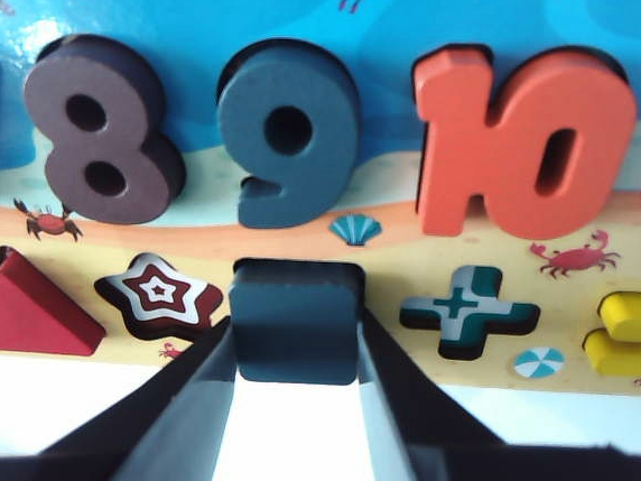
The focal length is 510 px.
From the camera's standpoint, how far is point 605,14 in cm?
8.9

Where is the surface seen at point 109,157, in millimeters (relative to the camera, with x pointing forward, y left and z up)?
(108, 44, 17)

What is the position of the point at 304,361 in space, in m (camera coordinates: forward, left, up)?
(0.128, 0.004, -0.030)

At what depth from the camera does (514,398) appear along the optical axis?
0.16 m

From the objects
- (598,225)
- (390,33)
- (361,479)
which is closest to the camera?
(390,33)

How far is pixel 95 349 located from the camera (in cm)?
15.1

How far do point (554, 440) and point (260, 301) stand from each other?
0.369 feet

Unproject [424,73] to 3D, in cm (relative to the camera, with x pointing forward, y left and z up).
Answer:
(9.4, -1.9, 3.1)

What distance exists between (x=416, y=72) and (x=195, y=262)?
0.245ft

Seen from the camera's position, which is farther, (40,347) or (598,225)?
(40,347)

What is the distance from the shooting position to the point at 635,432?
0.533 ft

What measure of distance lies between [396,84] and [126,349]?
0.12 meters

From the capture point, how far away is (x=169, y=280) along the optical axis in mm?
146

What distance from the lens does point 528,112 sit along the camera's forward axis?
9.4 centimetres

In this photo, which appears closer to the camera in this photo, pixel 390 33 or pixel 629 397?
pixel 390 33

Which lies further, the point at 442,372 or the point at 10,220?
the point at 442,372

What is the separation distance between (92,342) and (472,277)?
110 mm

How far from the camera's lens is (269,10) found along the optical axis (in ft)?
0.31

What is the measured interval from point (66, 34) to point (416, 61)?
6.8 cm

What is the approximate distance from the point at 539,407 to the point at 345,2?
0.445ft

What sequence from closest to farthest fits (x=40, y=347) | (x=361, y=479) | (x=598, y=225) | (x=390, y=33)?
(x=390, y=33), (x=598, y=225), (x=40, y=347), (x=361, y=479)

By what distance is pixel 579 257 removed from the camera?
0.12 meters

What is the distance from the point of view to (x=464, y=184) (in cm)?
10.5
